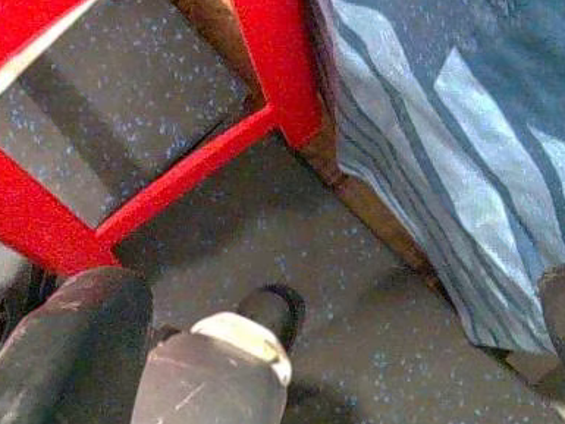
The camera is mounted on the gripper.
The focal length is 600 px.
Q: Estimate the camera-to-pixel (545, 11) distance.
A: 21.2 centimetres
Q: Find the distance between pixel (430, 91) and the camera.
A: 31.1 centimetres
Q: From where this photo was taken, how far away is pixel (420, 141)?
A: 36.2 centimetres
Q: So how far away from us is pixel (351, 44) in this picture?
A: 35.1 centimetres
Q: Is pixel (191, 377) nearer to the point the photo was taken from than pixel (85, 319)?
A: no
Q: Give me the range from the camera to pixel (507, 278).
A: 38.7 centimetres
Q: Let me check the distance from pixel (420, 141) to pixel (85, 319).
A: 31.3 centimetres
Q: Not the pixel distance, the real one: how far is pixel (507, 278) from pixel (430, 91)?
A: 14.7 centimetres
